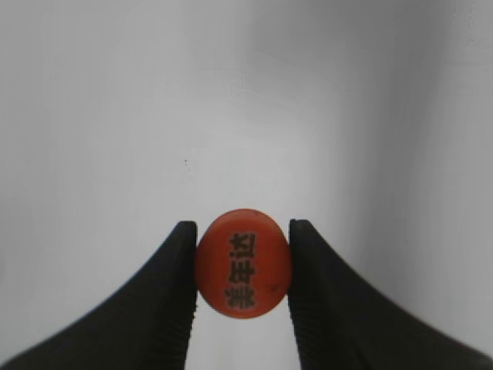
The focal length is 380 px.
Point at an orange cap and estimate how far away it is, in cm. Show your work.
Position in the image: (243, 264)
Endpoints: (240, 209), (245, 318)
Size in the image = √((245 − 240)² + (318 − 209)²) = 109 px
Actual size ≈ 3.0 cm
Depth = focal length × actual size / size in the image = 380 × 3.0 / 109 = 10.5 cm
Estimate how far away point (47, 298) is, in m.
0.305
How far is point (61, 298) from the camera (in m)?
0.303
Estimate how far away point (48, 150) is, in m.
0.264
